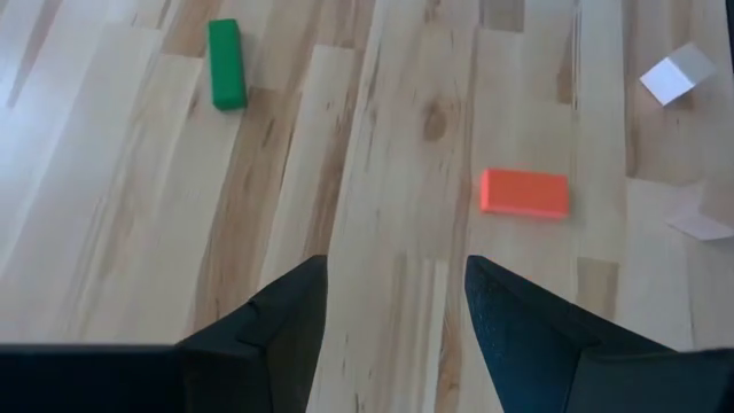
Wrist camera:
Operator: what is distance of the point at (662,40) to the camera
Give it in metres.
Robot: Roughly 0.327 metres.
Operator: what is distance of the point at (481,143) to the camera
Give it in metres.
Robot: Roughly 0.296 metres.
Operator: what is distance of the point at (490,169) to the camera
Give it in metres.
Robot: Roughly 0.275 metres.
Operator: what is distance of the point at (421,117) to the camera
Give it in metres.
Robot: Roughly 0.301 metres.
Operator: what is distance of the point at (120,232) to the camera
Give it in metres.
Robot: Roughly 0.270 metres.
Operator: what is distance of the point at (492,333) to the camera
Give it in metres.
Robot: Roughly 0.090 metres.
